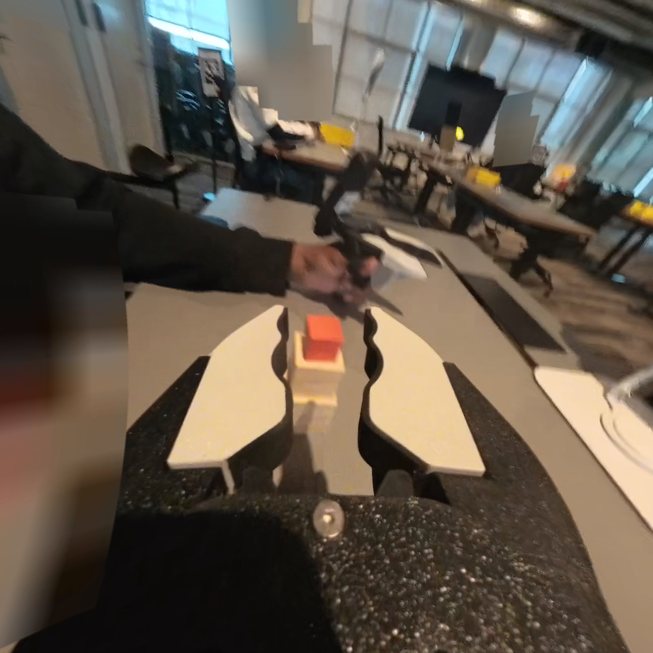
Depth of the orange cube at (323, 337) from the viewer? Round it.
0.2 m
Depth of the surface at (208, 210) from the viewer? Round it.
0.6 m
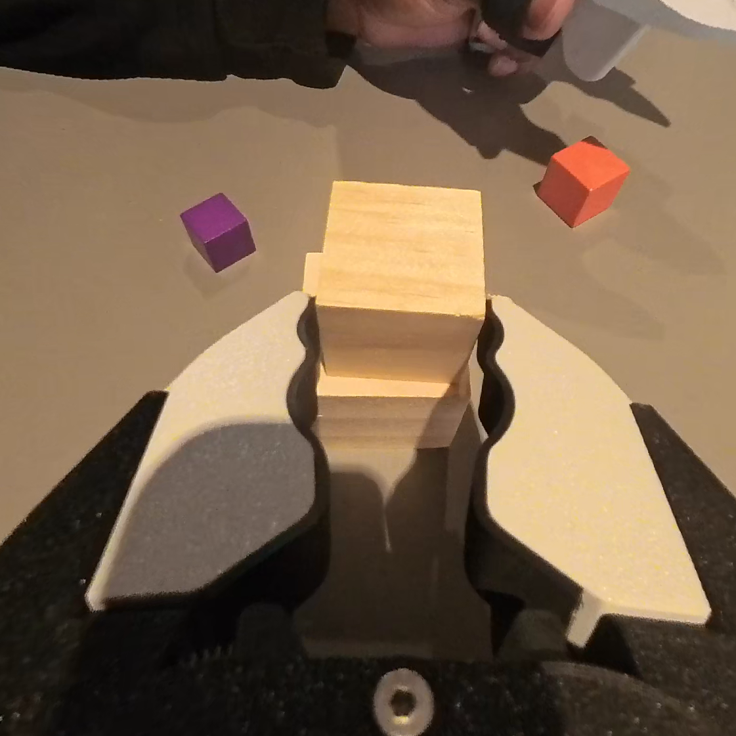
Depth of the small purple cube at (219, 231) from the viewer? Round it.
0.2 m
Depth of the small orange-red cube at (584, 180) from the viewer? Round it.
0.2 m
